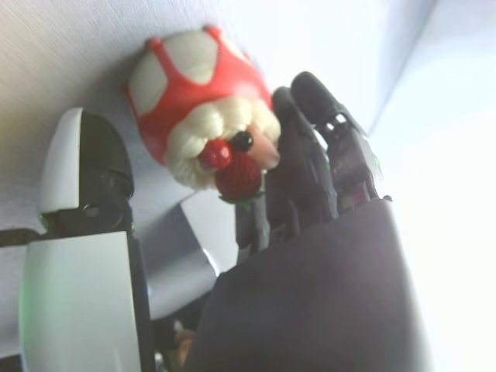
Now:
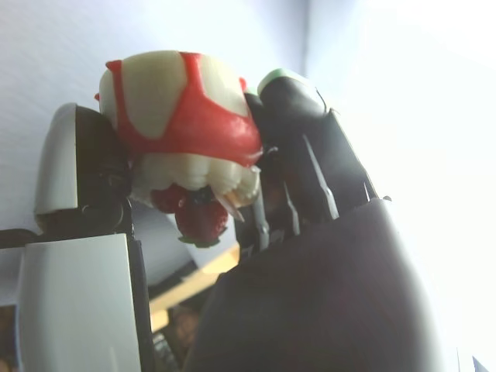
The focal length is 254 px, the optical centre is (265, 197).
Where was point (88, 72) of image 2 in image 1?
hidden
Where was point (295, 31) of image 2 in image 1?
[390, 78]
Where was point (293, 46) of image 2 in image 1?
[382, 93]
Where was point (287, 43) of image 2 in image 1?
[377, 90]
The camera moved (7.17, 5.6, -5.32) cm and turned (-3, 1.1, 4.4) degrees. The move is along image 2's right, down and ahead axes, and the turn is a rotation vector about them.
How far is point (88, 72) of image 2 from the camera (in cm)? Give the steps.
Match in image 1: hidden, so can't triangulate
Estimated depth: about 19.7 cm
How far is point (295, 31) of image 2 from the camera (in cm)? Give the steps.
Match in image 1: (390, 78)
Lens distortion: small
Without the rotation = (390, 78) rotated by (3, -1.1, -4.4) degrees = (377, 53)
Shift in x = 377 - 295 = 82 px
Pixels from centre = 377 - 265 = 112 px
Depth = (focal length * move right - pixels from centre * move ahead) / shift = (254 * 7.17 - 112 * (-5.32)) / 82 = (1821.18 - (-595.84)) / 82 = 2417.02 / 82 = 29.5 cm
